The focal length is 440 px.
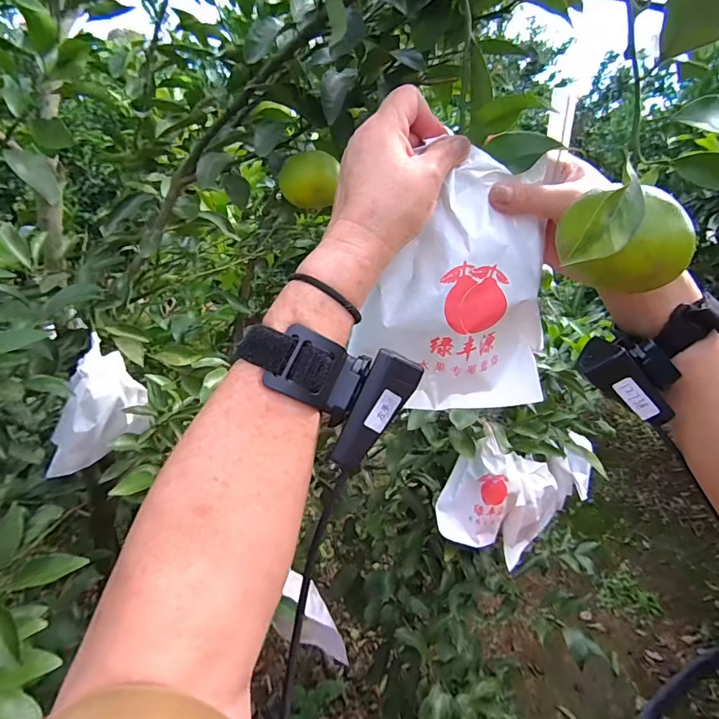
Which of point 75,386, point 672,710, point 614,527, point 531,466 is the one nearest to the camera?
point 75,386

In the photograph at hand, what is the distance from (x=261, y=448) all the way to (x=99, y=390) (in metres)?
0.474

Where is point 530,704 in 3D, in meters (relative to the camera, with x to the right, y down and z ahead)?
(0.500, 0.969, 1.343)

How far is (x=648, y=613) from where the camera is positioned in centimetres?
156.4

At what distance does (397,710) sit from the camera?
0.987 metres

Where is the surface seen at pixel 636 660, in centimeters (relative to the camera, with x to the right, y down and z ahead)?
(89.2, 94.0, 144.0)

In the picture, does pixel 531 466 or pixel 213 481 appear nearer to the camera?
pixel 213 481

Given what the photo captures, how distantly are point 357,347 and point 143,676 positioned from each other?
19.6 cm

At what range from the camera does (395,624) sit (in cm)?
90.2

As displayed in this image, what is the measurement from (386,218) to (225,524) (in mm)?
171

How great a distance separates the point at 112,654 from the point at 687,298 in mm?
357

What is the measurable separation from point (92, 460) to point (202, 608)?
523mm

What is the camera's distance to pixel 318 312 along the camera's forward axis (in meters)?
0.237

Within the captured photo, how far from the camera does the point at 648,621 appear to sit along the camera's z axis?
1.545 meters

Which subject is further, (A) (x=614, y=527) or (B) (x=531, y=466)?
(A) (x=614, y=527)

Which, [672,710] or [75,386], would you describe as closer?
[75,386]

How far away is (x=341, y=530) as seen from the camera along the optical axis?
3.699 ft

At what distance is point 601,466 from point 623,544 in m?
0.349

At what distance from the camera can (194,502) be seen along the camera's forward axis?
0.215 metres

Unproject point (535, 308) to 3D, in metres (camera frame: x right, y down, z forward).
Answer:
(0.124, -0.038, 0.295)

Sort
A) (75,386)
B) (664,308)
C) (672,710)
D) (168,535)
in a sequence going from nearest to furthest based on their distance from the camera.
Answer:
(168,535) < (664,308) < (75,386) < (672,710)

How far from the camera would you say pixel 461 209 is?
28.0cm

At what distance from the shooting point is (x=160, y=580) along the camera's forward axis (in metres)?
0.208
